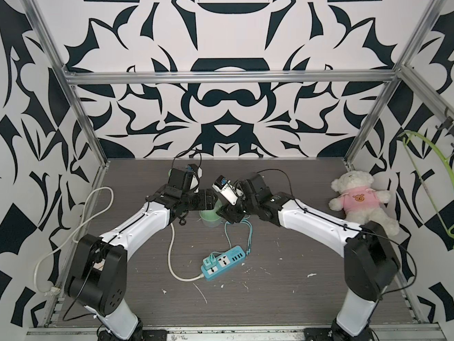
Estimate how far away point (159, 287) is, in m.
0.860
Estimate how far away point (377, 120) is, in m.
1.069
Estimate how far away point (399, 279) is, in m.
0.924
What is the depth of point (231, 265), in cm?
87.8
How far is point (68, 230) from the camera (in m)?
0.997
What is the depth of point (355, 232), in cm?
50.3
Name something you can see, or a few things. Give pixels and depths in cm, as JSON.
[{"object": "teal usb power adapter", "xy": [208, 262], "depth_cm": 82.9}, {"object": "teal power strip", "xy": [232, 258], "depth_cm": 88.7}, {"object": "green toy bow", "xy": [405, 135], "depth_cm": 90.6}]
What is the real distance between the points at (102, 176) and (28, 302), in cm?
58.5
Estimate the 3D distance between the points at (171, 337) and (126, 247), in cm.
43.6
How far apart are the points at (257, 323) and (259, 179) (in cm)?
44.5
